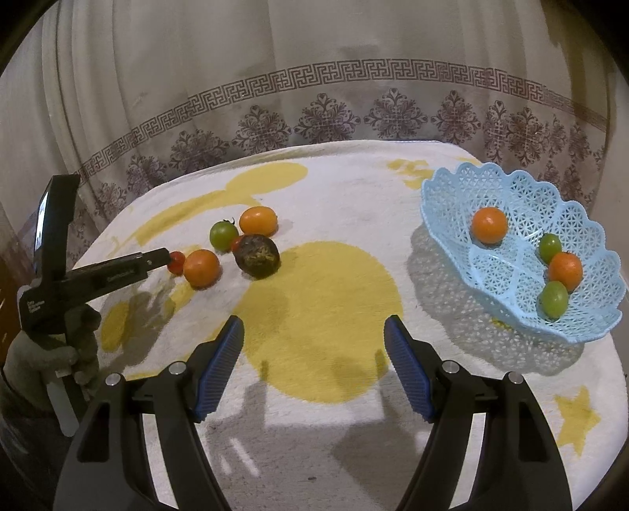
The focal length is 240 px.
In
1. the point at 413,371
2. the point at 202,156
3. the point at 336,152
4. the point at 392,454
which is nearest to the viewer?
the point at 413,371

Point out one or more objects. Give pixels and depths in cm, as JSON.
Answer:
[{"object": "blue lattice basket", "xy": [444, 197], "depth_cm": 19.9}]

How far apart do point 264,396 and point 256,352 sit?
3.7 cm

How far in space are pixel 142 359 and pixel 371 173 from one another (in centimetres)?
36.4

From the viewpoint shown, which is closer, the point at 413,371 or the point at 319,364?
the point at 413,371

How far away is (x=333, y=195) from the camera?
0.31m

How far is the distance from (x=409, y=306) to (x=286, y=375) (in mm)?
103

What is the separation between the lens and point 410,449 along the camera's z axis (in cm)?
9.7

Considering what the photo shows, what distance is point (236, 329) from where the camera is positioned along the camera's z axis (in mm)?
108

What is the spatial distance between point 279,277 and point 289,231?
6.8cm

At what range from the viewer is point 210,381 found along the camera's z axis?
0.243 ft

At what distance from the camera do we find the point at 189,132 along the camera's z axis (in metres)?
0.48

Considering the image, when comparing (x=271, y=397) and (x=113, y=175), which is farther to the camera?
(x=113, y=175)

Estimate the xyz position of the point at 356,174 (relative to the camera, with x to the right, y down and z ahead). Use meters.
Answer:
(0.065, -0.121, 0.335)

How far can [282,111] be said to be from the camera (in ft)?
1.51

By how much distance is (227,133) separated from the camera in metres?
0.48

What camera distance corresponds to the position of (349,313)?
179 millimetres

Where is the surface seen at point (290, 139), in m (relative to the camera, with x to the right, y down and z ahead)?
(-0.050, -0.271, 0.511)
